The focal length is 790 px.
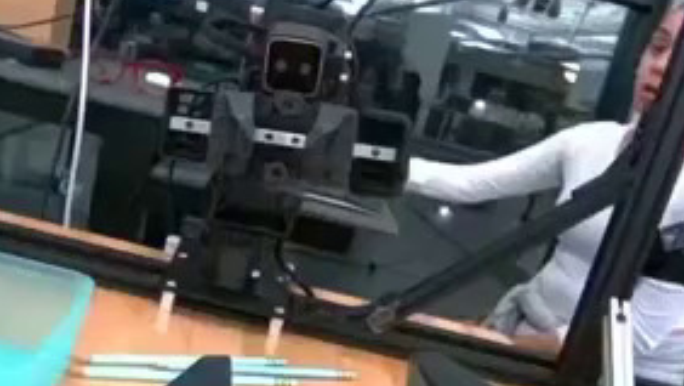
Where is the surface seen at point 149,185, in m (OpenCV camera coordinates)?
(-0.284, -0.010, 1.128)

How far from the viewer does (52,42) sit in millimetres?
1276

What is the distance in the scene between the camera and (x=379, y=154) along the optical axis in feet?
2.05

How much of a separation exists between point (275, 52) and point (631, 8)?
3.50m

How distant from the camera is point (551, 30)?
12.357 ft

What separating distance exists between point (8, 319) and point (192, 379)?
1.763 ft

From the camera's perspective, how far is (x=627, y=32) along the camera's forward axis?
3.80 meters

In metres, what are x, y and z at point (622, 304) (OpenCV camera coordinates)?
(0.272, 0.111, 0.799)

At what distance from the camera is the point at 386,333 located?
0.80 meters

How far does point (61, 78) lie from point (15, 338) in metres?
0.65

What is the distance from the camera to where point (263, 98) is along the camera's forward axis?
2.003 feet

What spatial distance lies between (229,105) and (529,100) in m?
3.38

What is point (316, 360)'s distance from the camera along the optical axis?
0.72m

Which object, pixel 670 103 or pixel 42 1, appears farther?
pixel 42 1

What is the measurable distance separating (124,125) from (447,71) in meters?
2.79

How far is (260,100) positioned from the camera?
0.61m

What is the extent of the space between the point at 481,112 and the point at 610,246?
3062 millimetres

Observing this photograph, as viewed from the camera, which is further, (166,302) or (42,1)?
(42,1)

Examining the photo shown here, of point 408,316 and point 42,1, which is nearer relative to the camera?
point 408,316

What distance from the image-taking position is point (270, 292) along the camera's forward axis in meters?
0.79

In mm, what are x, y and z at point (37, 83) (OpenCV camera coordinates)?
(-440, -157, 1103)
